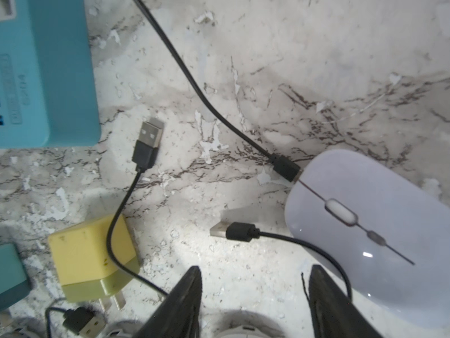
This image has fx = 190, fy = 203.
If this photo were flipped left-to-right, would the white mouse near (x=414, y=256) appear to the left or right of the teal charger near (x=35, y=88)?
Left
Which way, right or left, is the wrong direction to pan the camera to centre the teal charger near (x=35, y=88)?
Right
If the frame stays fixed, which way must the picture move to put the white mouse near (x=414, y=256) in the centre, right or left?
Left
